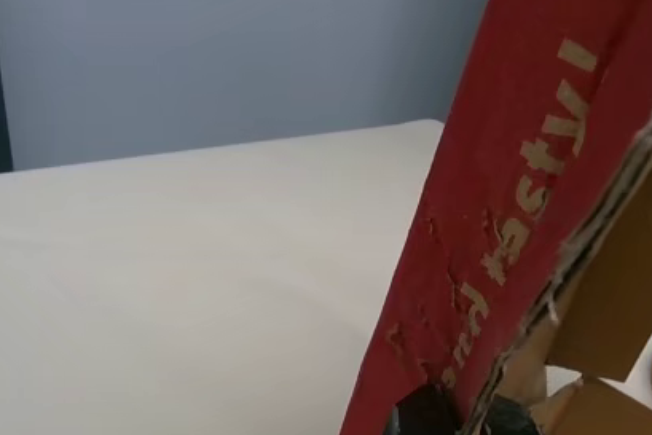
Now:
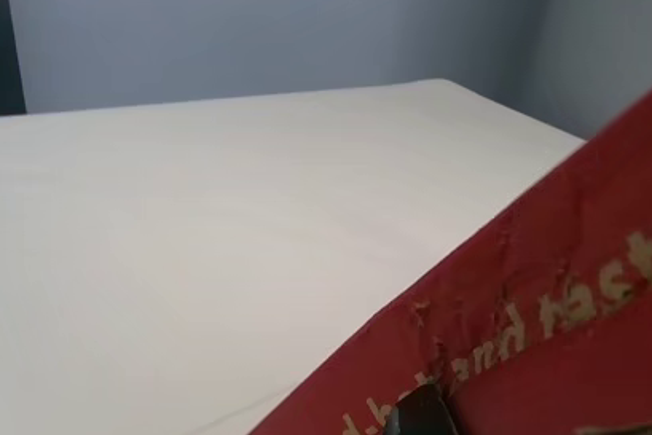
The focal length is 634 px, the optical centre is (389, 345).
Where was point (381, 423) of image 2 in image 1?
out of view
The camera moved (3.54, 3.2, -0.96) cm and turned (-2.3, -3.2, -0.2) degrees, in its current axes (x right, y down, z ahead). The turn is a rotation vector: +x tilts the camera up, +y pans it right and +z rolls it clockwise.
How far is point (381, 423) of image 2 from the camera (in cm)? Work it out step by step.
Match in image 1: out of view, so can't triangulate
Estimated depth ≈ 11.1 cm
